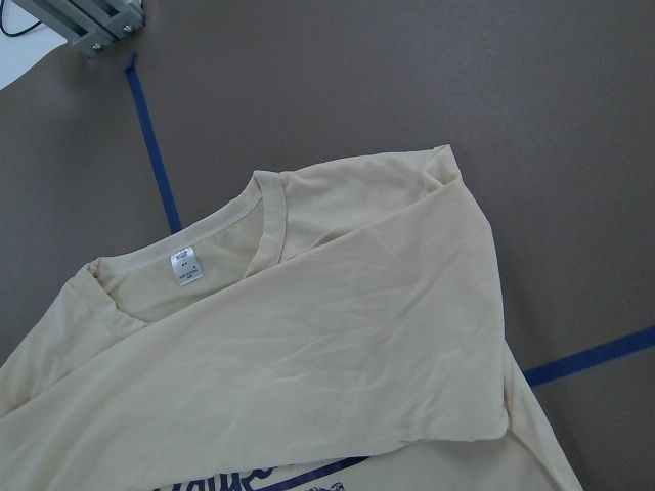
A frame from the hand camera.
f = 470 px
Looking through the camera, the spot at (322, 300) is about 325 millimetres away.
Taking the spot at (514, 432) as the reference, the spot at (154, 25) is farther away by 138 millimetres.
The distance separating the spot at (154, 25) and the spot at (296, 24) is roughly 135 millimetres.
